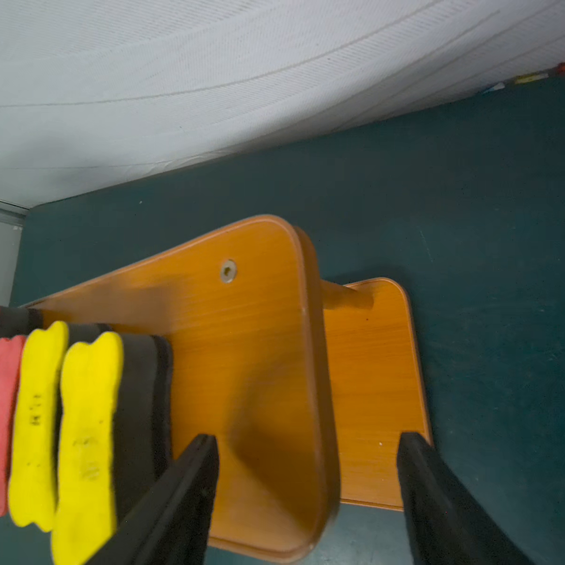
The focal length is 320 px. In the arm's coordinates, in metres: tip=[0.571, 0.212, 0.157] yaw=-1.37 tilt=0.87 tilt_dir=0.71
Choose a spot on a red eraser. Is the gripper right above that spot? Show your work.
Red eraser: at (2, 383)
Spot straight below the gripper: (311, 460)
Error right in the picture ~ -0.156 m
Error up in the picture ~ 0.016 m
Picture right, in the arm's axes = (cos(yaw), sin(yaw)) = (cos(-1.37), sin(-1.37)) = (0.199, -0.980)
Picture up, in the arm's axes = (-sin(yaw), cos(yaw)) = (0.980, 0.199)
Move = error right * picture right + error up * picture up = -0.156 * (0.199, -0.980) + 0.016 * (0.980, 0.199) = (-0.015, 0.156) m
New position = tip + move = (0.571, 0.212) + (-0.015, 0.156) = (0.556, 0.368) m
Distance to move = sqrt((-0.015)**2 + 0.156**2) = 0.157 m
Lined up (within 0.02 m)? 0.157 >= 0.02, so no
